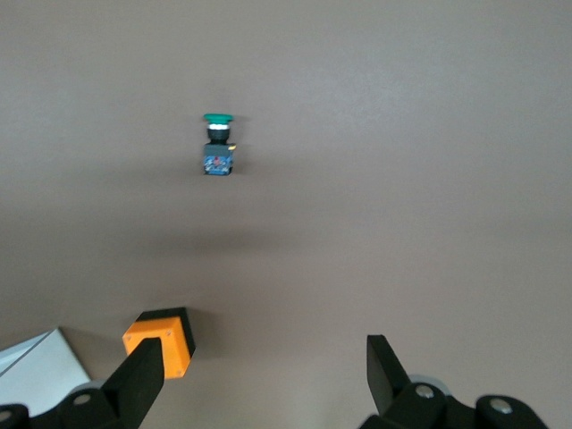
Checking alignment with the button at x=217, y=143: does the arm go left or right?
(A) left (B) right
(A) left
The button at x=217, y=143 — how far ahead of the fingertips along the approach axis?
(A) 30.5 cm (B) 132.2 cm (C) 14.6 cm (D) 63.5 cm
(A) 30.5 cm
